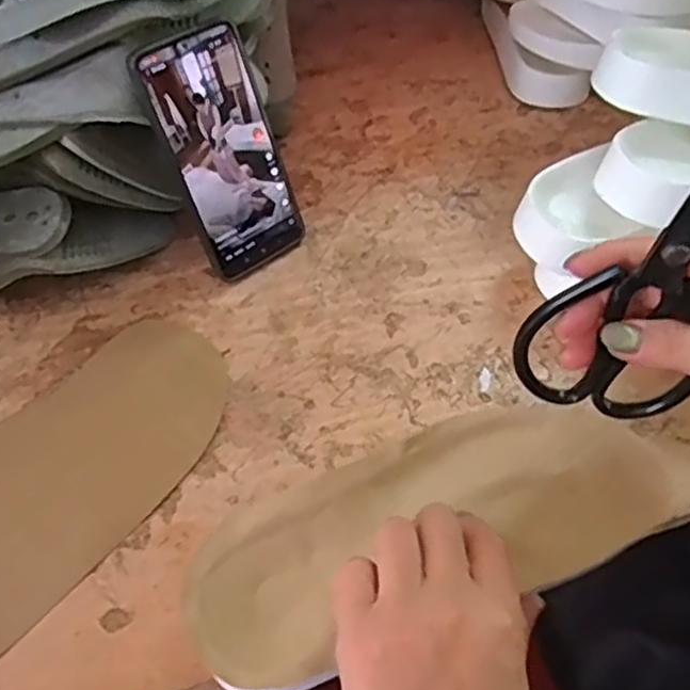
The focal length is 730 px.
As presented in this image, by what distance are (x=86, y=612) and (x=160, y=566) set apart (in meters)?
0.042

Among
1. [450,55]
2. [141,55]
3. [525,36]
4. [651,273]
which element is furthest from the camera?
[450,55]

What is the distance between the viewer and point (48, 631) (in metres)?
0.373

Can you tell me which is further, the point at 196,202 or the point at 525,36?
the point at 525,36

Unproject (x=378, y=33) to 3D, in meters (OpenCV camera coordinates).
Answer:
(0.034, -0.318, 0.738)

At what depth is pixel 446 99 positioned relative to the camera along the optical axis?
67.3 cm

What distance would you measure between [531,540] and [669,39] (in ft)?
1.165

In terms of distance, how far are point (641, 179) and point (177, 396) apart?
0.319 meters

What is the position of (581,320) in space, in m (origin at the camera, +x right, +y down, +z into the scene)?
(0.111, -0.011, 0.340)

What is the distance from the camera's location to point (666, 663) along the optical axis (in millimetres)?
515

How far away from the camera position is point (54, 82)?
1.552ft

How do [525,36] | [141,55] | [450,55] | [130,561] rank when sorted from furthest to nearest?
[450,55], [525,36], [141,55], [130,561]

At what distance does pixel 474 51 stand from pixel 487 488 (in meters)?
0.497

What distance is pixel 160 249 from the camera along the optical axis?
54.8cm

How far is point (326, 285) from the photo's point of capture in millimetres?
525

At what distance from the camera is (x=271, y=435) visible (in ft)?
1.460

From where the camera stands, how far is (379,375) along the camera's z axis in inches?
18.56

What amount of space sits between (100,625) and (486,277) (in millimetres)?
334

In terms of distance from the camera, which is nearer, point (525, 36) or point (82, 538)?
point (82, 538)

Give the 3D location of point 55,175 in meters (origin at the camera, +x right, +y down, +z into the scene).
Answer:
(-0.197, -0.116, 0.494)

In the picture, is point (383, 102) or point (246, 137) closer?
point (246, 137)

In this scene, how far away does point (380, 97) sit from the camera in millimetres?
679

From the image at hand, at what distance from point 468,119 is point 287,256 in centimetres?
23.2
